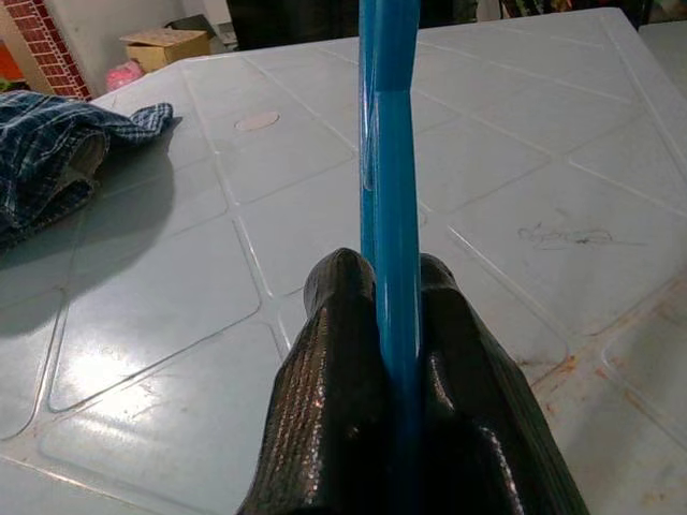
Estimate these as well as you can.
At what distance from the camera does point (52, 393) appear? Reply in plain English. From the look of it, point (52, 393) is 20.0 cm from the camera.
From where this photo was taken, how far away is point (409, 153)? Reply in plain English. The distance from the camera to point (409, 153) is 7.4 cm.
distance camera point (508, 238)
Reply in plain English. Point (508, 238) is at a depth of 24.0 cm.
